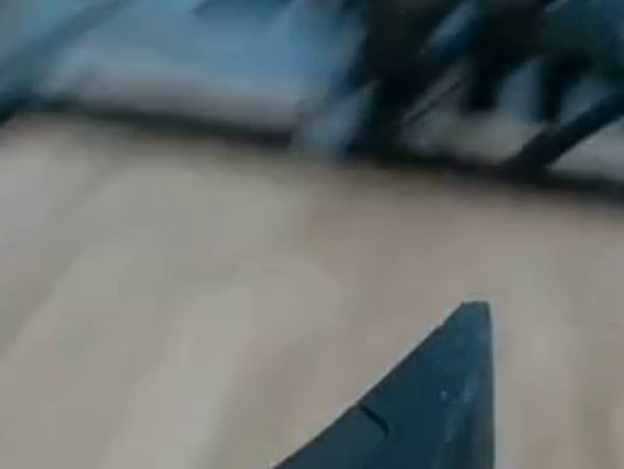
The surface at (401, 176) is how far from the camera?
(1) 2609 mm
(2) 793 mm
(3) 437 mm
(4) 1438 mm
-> 2
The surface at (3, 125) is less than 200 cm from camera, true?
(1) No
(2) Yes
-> 2
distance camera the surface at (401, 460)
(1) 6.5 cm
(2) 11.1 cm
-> 1
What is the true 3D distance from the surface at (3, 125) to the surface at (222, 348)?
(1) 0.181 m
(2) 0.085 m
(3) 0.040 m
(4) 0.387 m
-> 4
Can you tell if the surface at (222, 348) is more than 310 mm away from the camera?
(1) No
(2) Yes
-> 2
